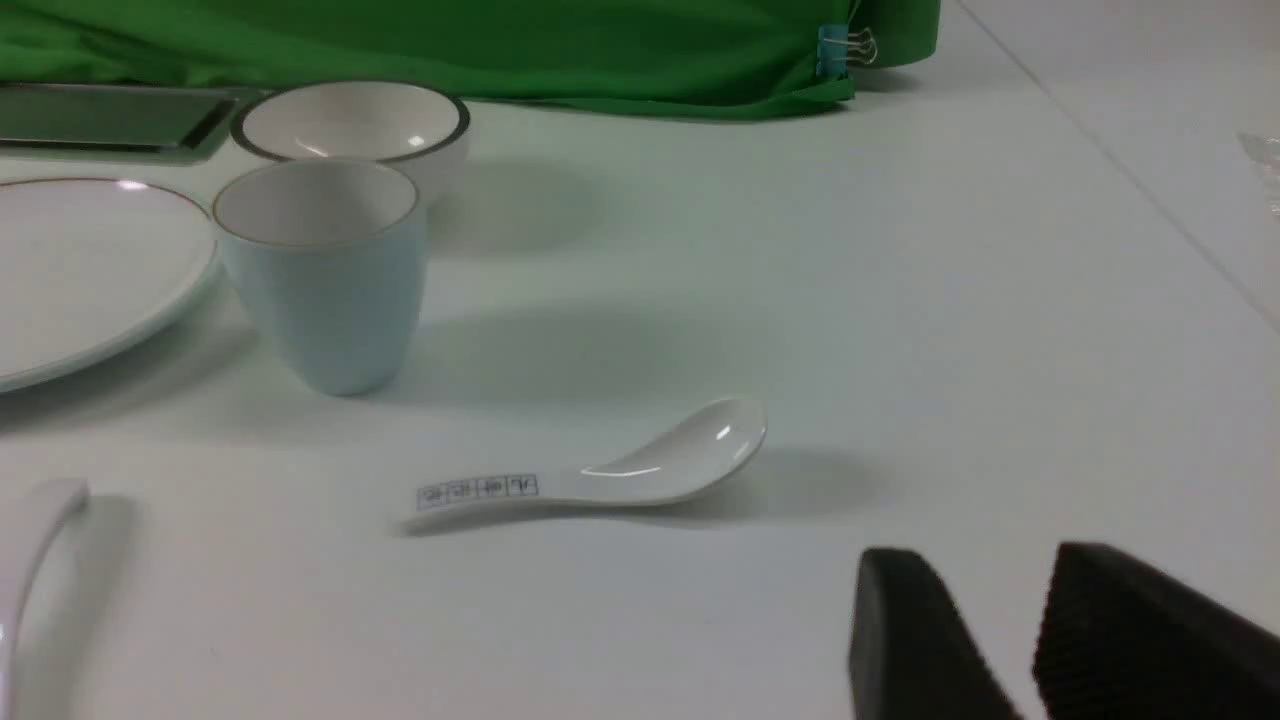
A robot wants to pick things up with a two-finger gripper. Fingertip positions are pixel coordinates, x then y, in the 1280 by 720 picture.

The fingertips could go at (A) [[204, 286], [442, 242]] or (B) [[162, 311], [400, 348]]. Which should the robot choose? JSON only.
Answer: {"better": "A", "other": "slips"}

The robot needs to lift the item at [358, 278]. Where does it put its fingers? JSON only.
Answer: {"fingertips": [[203, 280], [449, 246]]}

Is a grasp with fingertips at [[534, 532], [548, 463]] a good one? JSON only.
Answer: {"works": true}

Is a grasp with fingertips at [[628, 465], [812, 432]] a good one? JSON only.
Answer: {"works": false, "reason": "slips"}

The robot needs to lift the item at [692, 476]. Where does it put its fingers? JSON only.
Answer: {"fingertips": [[641, 411], [812, 489]]}

